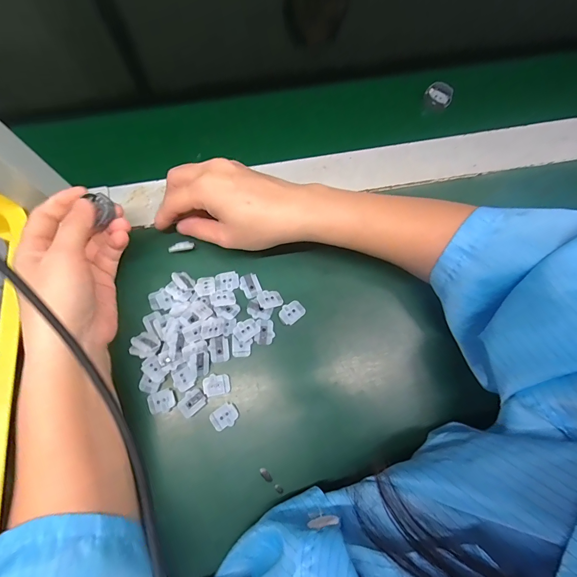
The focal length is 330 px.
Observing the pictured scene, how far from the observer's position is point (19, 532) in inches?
7.18

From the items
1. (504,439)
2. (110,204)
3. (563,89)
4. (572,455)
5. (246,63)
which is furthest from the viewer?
(246,63)

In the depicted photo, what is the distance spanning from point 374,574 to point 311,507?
6.1 centimetres

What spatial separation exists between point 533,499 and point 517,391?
7.3 centimetres

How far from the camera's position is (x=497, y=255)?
0.232 metres

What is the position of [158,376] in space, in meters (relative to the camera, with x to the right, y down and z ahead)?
(-0.106, 0.072, 0.270)

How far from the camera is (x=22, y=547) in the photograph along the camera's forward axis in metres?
0.176

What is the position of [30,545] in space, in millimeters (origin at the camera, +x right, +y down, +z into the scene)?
(-138, 137, 177)

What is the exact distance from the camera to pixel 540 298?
206 mm

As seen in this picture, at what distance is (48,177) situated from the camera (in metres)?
0.279

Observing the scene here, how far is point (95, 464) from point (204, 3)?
51.75 inches

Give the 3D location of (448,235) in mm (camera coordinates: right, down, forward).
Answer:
(119, -40, 247)

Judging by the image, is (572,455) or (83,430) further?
(83,430)

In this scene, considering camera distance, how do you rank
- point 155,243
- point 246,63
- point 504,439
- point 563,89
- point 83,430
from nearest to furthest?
point 504,439 → point 83,430 → point 155,243 → point 563,89 → point 246,63

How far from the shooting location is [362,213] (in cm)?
25.1

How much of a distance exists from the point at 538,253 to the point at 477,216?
46 millimetres

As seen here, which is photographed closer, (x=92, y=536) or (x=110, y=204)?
(x=92, y=536)

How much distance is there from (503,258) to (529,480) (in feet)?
0.454

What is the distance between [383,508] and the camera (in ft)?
0.663

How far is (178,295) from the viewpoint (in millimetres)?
286

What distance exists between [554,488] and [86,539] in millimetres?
249

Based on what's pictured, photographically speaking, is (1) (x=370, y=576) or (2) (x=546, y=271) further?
(2) (x=546, y=271)

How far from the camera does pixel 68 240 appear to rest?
0.229 metres
